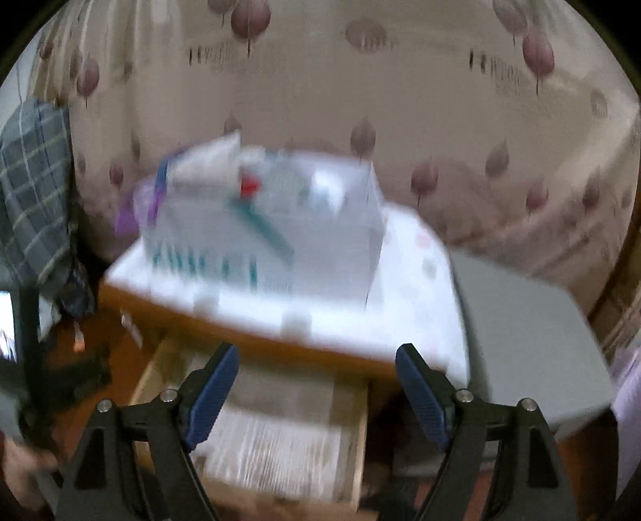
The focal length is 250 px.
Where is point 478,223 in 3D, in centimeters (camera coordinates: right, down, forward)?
(38.0, -12.4, 48.0)

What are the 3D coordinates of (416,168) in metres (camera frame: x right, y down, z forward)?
(0.207, -0.225, 0.447)

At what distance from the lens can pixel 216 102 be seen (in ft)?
1.356

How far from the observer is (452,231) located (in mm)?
521

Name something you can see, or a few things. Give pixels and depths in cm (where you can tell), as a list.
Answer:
- grey box [529, 345]
- drawer [361, 433]: 29.2 cm
- bag [261, 241]: 23.1 cm
- curtain [321, 100]: 39.6 cm

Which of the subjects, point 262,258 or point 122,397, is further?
point 122,397

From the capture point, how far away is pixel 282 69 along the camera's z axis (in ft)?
1.161

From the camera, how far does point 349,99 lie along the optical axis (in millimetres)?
383

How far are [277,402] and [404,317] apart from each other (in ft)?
0.866

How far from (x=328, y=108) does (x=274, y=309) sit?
0.401 meters

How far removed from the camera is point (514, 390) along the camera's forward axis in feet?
0.732

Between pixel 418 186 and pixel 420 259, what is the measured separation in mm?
205

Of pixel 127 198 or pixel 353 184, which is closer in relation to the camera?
pixel 353 184

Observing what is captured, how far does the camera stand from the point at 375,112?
391 mm

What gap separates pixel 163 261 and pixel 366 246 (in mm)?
245

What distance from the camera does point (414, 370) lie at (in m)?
0.085

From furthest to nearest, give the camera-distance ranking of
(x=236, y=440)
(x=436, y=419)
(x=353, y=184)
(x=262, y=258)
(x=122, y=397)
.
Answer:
1. (x=122, y=397)
2. (x=353, y=184)
3. (x=236, y=440)
4. (x=262, y=258)
5. (x=436, y=419)

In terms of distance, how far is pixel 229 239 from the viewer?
0.770 feet
